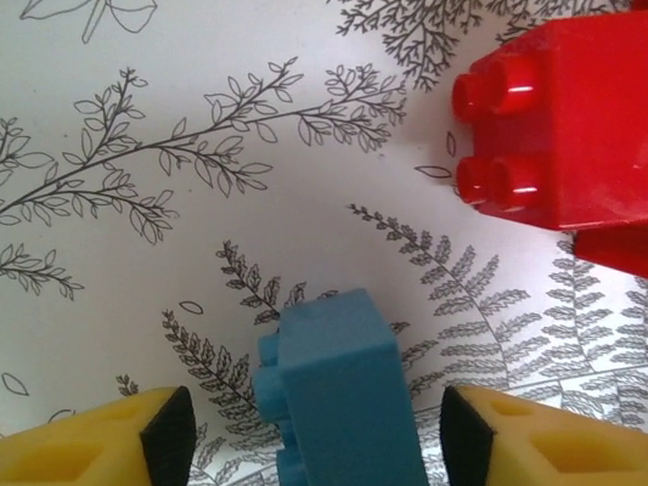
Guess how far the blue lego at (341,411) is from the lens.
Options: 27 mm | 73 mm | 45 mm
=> 73 mm
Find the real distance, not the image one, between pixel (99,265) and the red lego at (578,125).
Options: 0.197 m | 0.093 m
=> 0.093 m
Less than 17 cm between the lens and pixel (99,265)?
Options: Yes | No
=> Yes
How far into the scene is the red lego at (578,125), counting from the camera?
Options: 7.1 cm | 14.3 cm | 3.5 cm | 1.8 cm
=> 7.1 cm
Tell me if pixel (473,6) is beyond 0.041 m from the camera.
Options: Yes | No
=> Yes
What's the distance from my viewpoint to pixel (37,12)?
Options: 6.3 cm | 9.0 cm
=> 9.0 cm
